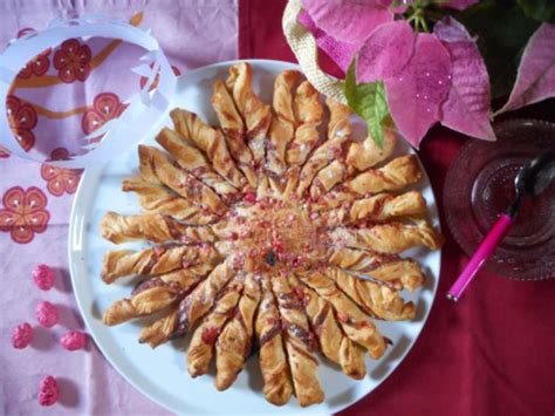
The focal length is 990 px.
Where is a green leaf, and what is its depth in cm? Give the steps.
Location: (368, 103)
Edge pixels: (350, 65), (383, 145)
Size in the image = sqrt((383 - 350)^2 + (145 - 65)^2) = 87 px
True size: about 6.2 cm
Depth = focal length * true size / size in the image = 990 * 6.2 / 87 = 70.6 cm
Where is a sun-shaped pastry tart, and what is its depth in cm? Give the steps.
Location: (269, 237)
Edge pixels: (105, 216), (436, 249)
Size in the image = sqrt((436 - 105)^2 + (249 - 216)^2) = 333 px
True size: about 28.5 cm
Depth = focal length * true size / size in the image = 990 * 28.5 / 333 = 84.7 cm
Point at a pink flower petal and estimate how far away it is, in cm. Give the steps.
Location: (465, 83)
Edge pixels: (453, 19), (477, 137)
Size in the image = sqrt((477 - 453)^2 + (137 - 19)^2) = 120 px
True size: about 8.2 cm
Depth = focal length * true size / size in the image = 990 * 8.2 / 120 = 67.6 cm
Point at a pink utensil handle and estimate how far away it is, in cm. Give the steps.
Location: (480, 256)
Edge pixels: (450, 299), (508, 216)
Size in the image = sqrt((508 - 450)^2 + (299 - 216)^2) = 101 px
True size: about 8.4 cm
Depth = focal length * true size / size in the image = 990 * 8.4 / 101 = 82.3 cm
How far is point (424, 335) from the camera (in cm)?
87.8
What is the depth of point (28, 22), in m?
0.902
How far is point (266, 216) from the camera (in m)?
0.854
